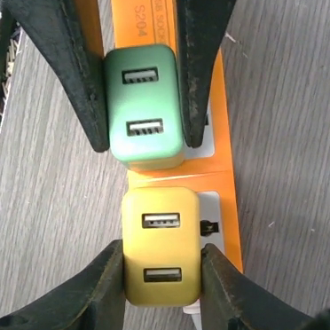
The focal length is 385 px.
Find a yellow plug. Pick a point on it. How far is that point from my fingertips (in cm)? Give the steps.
Where the fingertips would meet: pixel (161, 250), depth: about 14.9 cm
Yellow plug: pixel (160, 244), depth: about 12.4 cm
Forward = object depth - fingertip depth = 12.4 - 14.9 = -2.5 cm
Right of the fingertips: about 0.0 cm
Down from the fingertips: about -0.5 cm
Straight-line distance = sqrt(forward^2 + right^2 + down^2) = sqrt((-2.5)^2 + 0.0^2 + (-0.5)^2) = 2.5 cm
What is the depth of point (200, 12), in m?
0.093
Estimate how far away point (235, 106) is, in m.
0.204
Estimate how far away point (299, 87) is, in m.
0.201
